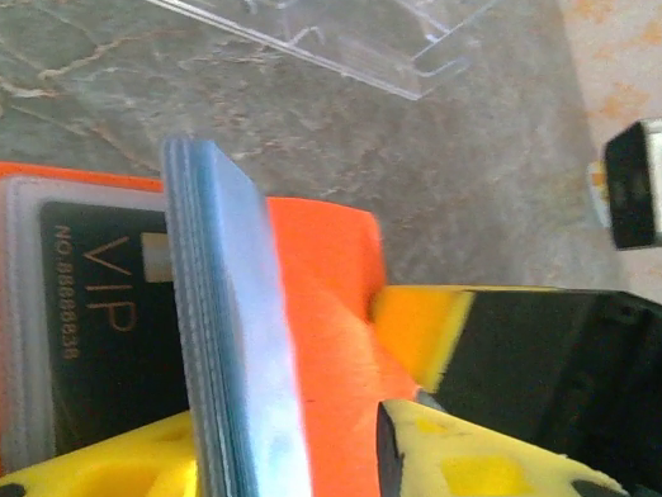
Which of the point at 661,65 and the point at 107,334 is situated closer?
the point at 107,334

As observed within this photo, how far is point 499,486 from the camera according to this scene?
0.07 metres

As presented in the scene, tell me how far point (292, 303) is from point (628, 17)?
69.3 centimetres

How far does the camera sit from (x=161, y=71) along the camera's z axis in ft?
0.44

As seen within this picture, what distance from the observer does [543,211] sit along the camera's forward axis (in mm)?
393

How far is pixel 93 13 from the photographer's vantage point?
4.77 inches

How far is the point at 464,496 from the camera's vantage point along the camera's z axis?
0.06 metres

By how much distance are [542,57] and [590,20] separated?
0.24 meters

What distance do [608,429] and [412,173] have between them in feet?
0.43

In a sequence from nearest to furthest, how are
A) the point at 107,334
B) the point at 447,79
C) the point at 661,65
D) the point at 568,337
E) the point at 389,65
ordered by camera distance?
the point at 107,334 → the point at 568,337 → the point at 389,65 → the point at 447,79 → the point at 661,65

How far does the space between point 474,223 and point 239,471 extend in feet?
0.78

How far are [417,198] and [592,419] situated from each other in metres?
0.12

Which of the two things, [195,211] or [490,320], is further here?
[490,320]

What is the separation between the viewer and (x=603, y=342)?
15.2 cm

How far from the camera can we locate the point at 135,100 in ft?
0.41

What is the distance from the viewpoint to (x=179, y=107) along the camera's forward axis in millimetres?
137

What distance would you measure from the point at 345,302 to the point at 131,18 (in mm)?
105

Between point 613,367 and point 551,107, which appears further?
point 551,107

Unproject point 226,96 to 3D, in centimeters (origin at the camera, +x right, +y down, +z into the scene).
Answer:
(-3.2, -4.7, 15.2)

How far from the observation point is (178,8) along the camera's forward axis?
143 millimetres

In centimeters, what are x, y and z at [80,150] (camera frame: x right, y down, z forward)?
(-5.8, -2.3, 11.2)

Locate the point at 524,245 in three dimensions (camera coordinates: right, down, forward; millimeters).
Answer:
(129, -2, 343)

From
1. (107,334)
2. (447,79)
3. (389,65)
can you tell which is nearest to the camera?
(107,334)
